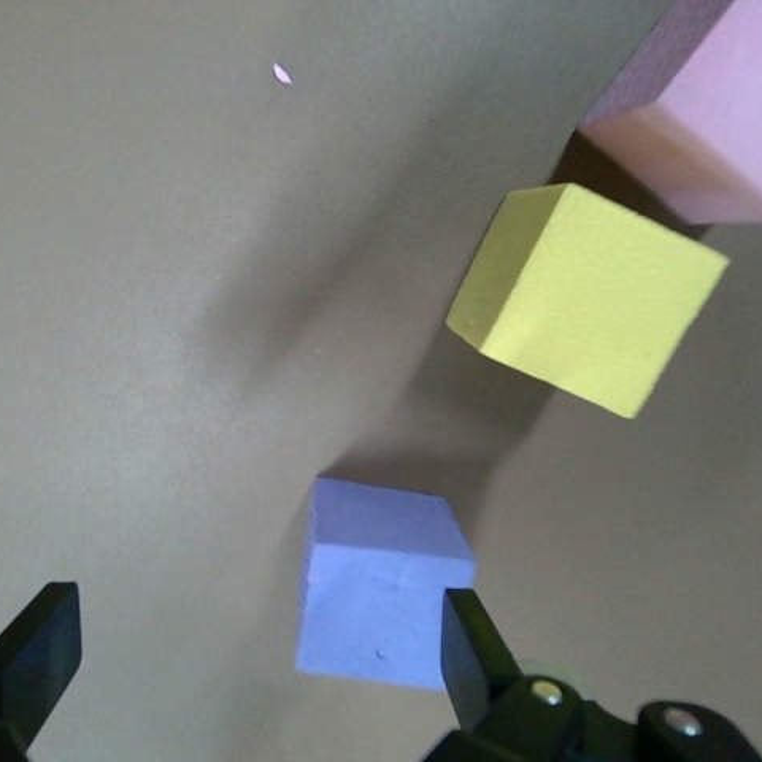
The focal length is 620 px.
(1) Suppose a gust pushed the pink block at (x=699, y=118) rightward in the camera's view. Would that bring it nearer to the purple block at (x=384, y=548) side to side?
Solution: no
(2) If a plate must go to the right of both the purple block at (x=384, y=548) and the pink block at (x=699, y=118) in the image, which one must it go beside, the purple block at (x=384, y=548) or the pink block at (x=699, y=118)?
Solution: the pink block
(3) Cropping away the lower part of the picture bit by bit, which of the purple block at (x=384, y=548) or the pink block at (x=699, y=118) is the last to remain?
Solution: the pink block
